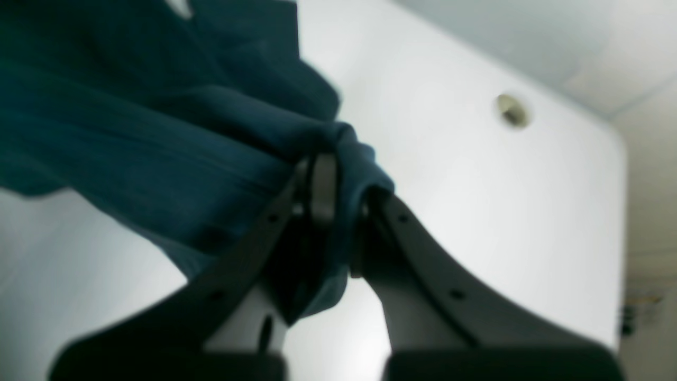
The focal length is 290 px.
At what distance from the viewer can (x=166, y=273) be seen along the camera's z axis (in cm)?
29.3

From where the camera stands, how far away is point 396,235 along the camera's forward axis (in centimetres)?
7.7

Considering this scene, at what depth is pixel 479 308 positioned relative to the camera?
54mm

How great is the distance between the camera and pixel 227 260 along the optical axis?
68mm

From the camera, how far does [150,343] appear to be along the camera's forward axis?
0.045m

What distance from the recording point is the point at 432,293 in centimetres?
5.7

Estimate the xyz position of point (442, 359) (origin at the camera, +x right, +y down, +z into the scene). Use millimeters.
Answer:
(14, 22, 38)

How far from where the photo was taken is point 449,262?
0.067 m

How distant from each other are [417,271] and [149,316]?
5.2cm

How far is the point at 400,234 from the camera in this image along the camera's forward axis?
7.7cm

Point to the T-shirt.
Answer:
(133, 133)

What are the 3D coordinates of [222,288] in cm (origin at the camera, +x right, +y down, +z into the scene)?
(-2.4, 2.0, 5.9)
